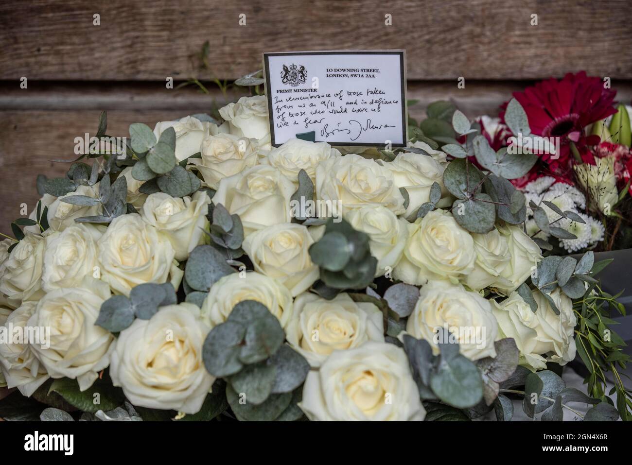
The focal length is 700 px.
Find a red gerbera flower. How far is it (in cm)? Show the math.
Location: (566, 111)
Edges: (515, 134), (611, 89)
Size in pixels = sqrt((611 - 515)^2 + (134 - 89)^2) = 106 px
Real size ≈ 10.6 cm
Depth = focal length * real size / size in pixels = 700 * 10.6 / 106 = 70.0 cm
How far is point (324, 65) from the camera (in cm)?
56.0
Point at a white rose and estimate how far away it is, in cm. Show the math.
Location: (363, 387)
Edges: (303, 390), (415, 384)
Size in pixels = sqrt((415 - 303)^2 + (390 - 384)^2) = 112 px
Real size ≈ 7.0 cm
Depth = focal length * real size / size in pixels = 700 * 7.0 / 112 = 43.8 cm
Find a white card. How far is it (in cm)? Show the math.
Location: (338, 97)
Edges: (266, 91), (405, 102)
Size in pixels = sqrt((405 - 266)^2 + (102 - 91)^2) = 139 px
Real size ≈ 11.4 cm
Depth = focal length * real size / size in pixels = 700 * 11.4 / 139 = 57.4 cm
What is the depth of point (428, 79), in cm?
80.4
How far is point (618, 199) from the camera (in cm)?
62.8
